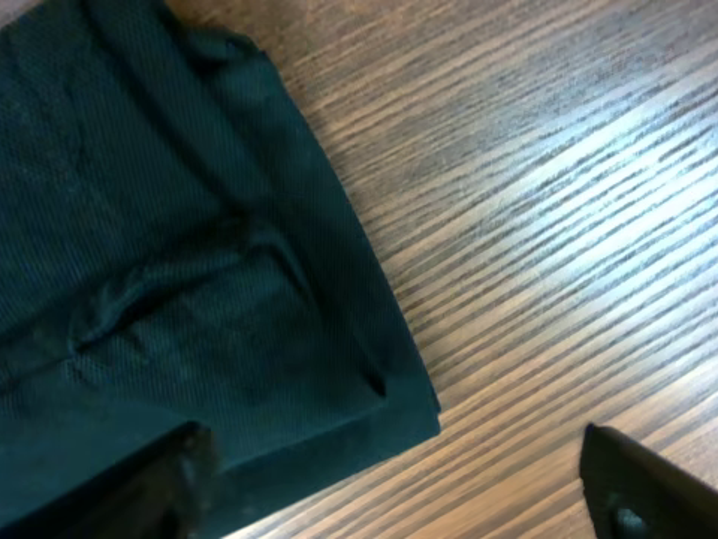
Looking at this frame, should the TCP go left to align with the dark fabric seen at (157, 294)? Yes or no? yes
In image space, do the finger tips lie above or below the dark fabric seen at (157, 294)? below
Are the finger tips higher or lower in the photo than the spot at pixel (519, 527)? higher
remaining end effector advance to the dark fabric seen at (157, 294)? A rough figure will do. ~3 centimeters
